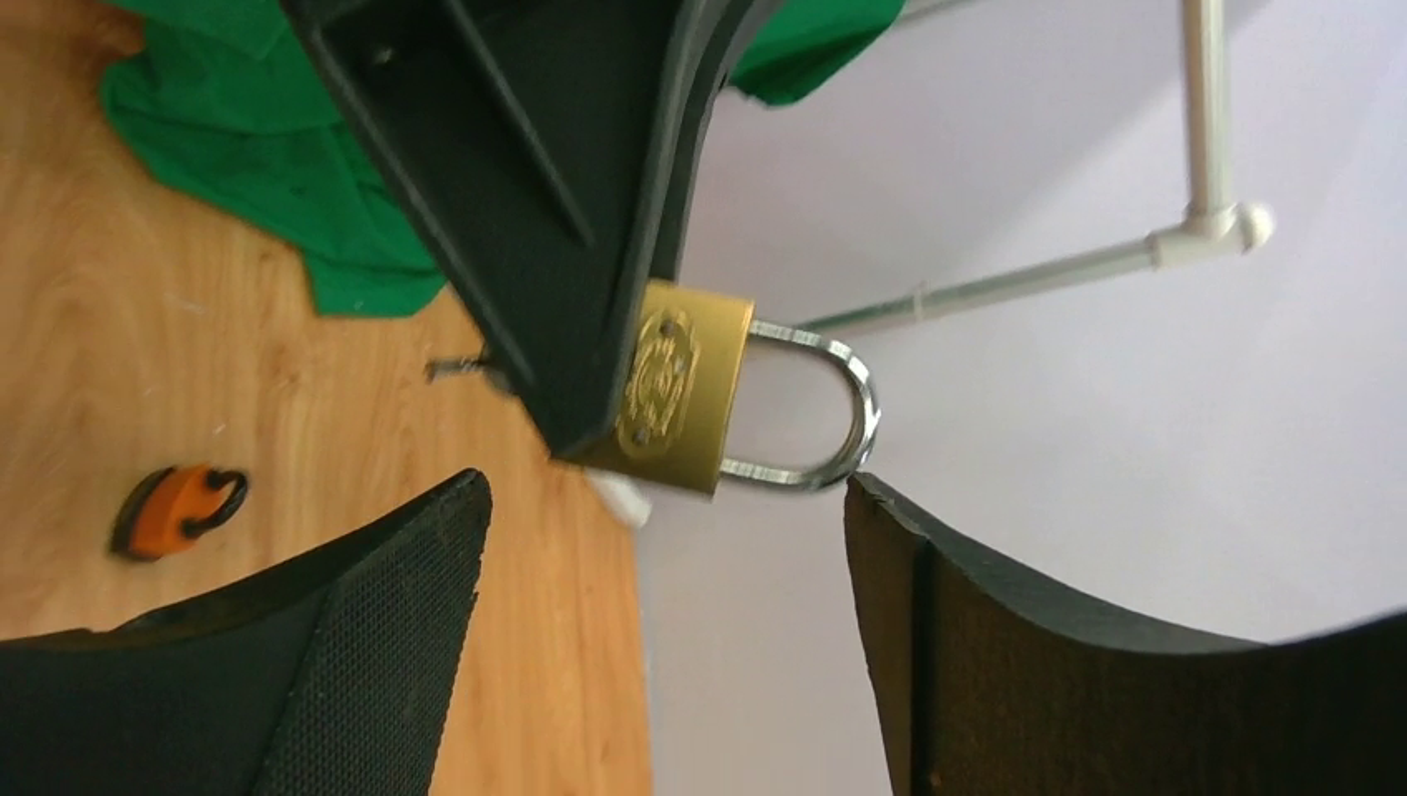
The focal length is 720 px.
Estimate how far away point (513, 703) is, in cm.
56.5
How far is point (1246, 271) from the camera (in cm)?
62.0
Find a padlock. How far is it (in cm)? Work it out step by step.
Location: (661, 446)
Opposite edges: (714, 491), (757, 321)
Size in the image = √((757 − 714)² + (491 − 321)²) = 175 px
True size ≈ 3.2 cm
Depth = focal length × true size / size in the image = 720 × 3.2 / 175 = 13.2 cm
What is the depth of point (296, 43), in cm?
38.7
